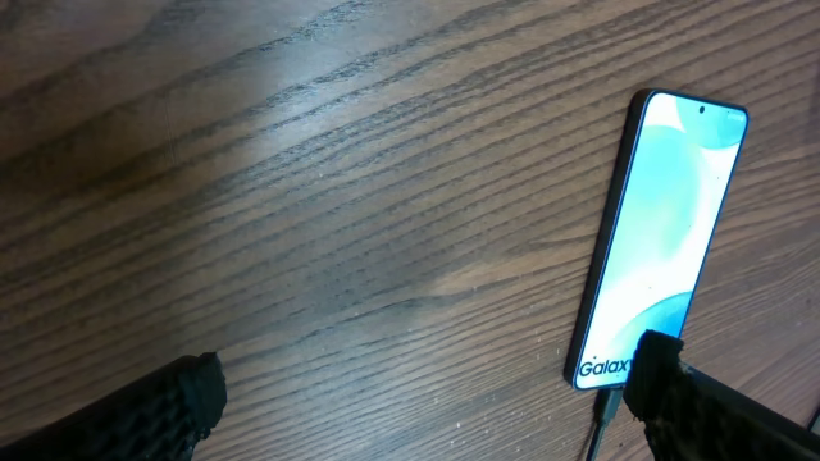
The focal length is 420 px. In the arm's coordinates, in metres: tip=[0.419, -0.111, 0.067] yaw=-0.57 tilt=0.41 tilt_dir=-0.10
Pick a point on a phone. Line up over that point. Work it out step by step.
Phone: at (684, 132)
Spot straight below the gripper: (338, 269)
Error right in the image ≈ 0.167 m
Error up in the image ≈ 0.052 m
Image right, in the arm's axes = (cos(yaw), sin(yaw)) = (cos(-0.57), sin(-0.57)) = (0.842, -0.540)
Image up, in the arm's axes = (-sin(yaw), cos(yaw)) = (0.540, 0.842)
Move = error right × image right + error up × image up = 0.167 × (0.842, -0.540) + 0.052 × (0.540, 0.842) = (0.169, -0.046) m
Goal = tip + move = (0.419, -0.111) + (0.169, -0.046) = (0.588, -0.157) m
Distance to move = √(0.169² + (-0.046)²) = 0.175 m
Lined up before the move (within 0.02 m)? 0.175 ≥ 0.02, so no
